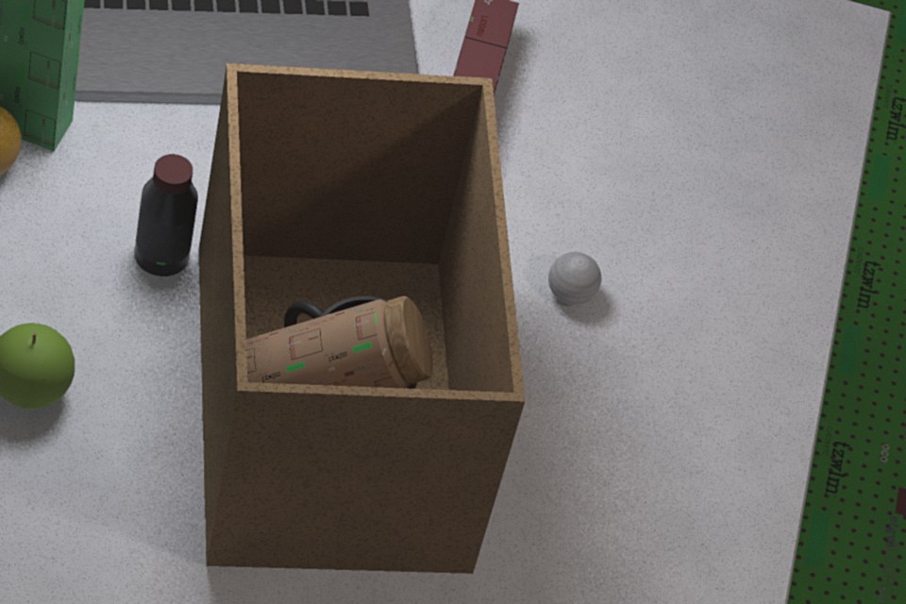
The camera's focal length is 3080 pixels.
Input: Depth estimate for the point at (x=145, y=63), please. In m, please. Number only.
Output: 2.55
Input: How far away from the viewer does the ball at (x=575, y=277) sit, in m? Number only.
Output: 2.44
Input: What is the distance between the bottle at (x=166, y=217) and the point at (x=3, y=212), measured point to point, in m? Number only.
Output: 0.15
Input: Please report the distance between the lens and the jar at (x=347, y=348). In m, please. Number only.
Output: 2.20
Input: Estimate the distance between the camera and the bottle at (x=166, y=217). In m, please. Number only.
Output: 2.37
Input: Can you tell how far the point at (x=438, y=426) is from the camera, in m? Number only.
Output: 2.15
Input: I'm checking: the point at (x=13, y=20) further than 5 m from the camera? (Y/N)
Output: N
